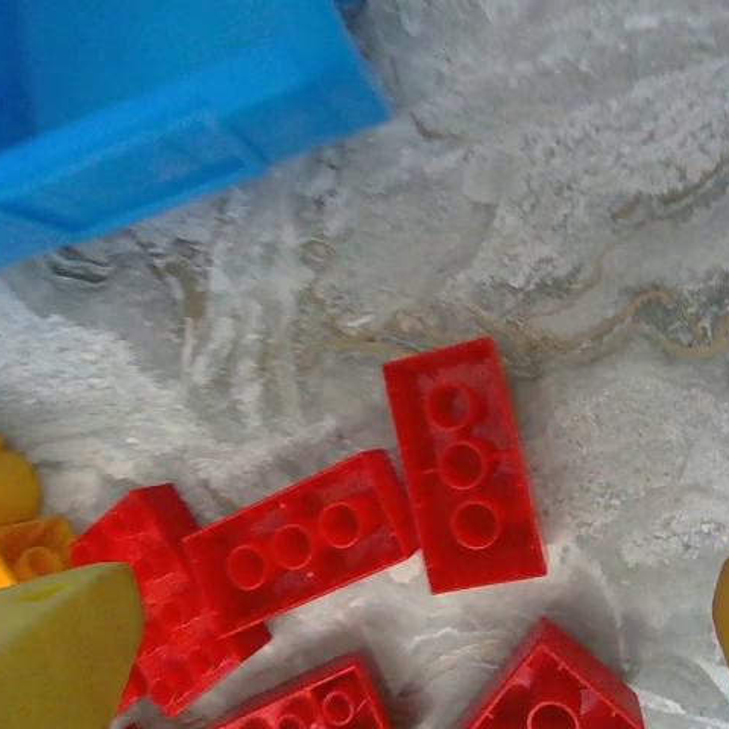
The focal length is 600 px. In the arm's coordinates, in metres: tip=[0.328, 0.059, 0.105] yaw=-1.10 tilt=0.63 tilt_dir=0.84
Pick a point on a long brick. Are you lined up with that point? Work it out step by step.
Long brick: pixel (462, 463)
Spot straight below the gripper: (492, 530)
Gap right in the image ≈ -0.008 m
Gap up in the image ≈ 0.017 m
Image right, in the arm's axes = (cos(yaw), sin(yaw)) = (cos(-1.10), sin(-1.10)) = (0.454, -0.891)
Image up, in the arm's axes = (-sin(yaw), cos(yaw)) = (0.891, 0.454)
Move = gap right * image right + gap up * image up = -0.008 * (0.454, -0.891) + 0.017 * (0.891, 0.454) = (0.012, 0.015) m
Goal = tip + move = (0.328, 0.059) + (0.012, 0.015) = (0.340, 0.074) m
Distance to move = sqrt(0.012^2 + 0.015^2) = 0.019 m
Lined up (within 0.02 m)? 0.019 < 0.02, so yes
